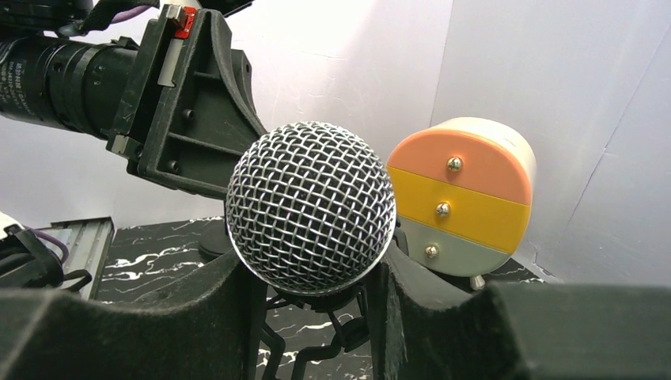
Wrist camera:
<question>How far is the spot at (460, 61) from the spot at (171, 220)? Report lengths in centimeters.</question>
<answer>71.9 centimeters</answer>
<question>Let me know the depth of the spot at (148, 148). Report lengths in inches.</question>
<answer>6.9 inches</answer>
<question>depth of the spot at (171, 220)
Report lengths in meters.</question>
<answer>0.693 meters</answer>
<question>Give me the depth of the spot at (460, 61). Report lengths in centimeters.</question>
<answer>77.9 centimeters</answer>
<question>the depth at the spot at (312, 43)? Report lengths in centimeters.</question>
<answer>68.2 centimeters</answer>
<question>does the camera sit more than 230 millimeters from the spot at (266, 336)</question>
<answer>Yes</answer>
